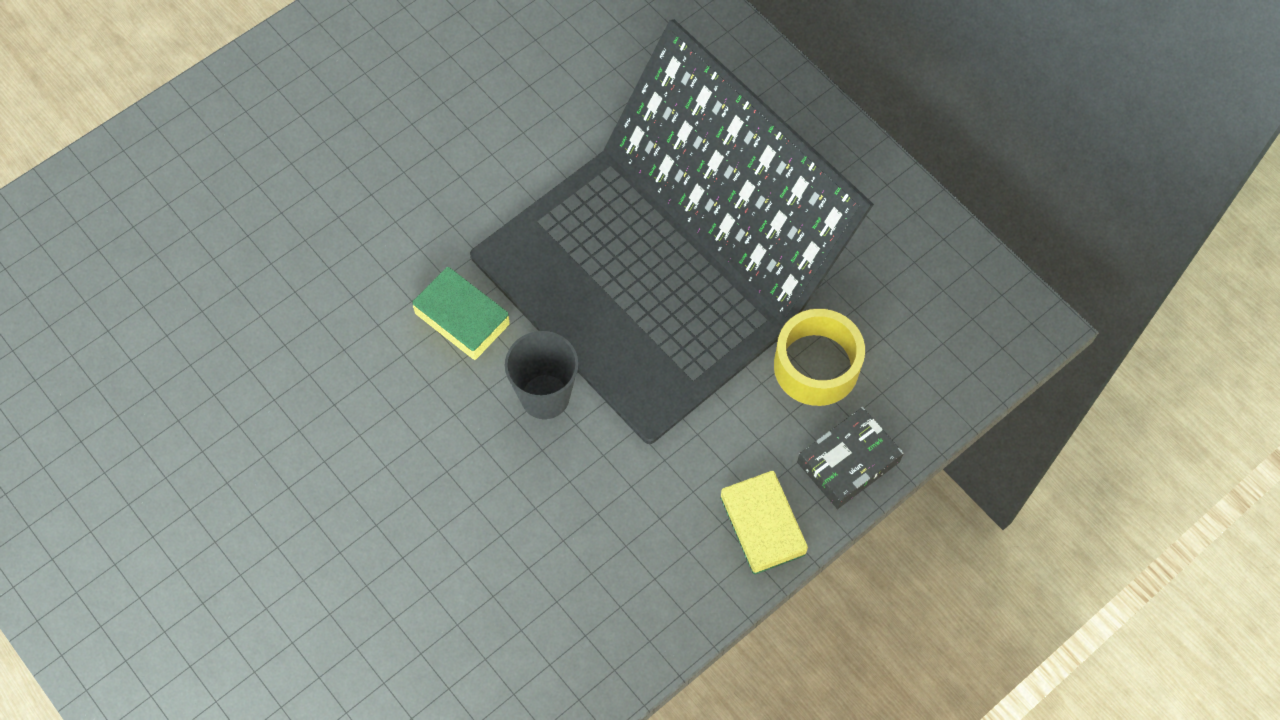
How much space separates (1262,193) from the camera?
9.515 feet

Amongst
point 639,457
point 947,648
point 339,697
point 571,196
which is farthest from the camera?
point 947,648

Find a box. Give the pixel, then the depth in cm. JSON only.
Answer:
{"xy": [850, 457], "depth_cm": 169.3}

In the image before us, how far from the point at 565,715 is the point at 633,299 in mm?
464

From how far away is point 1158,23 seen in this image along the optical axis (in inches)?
61.78

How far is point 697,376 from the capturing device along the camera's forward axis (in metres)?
1.748

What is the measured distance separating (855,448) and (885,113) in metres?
0.589

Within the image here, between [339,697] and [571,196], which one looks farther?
[571,196]

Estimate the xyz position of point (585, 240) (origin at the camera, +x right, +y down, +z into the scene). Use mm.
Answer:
(-62, -135, 1817)

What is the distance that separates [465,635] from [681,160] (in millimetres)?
573

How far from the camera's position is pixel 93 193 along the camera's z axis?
1850mm

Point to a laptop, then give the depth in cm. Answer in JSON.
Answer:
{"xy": [677, 240], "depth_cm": 181.7}

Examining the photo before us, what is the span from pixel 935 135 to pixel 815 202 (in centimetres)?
40.7

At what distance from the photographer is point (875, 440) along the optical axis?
1.701m

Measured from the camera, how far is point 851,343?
5.728 feet

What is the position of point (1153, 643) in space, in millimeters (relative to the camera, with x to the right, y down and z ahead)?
(817, 451, 2558)

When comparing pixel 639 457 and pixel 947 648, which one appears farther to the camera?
pixel 947 648

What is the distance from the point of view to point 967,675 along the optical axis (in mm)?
2535

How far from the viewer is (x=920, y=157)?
82.70 inches
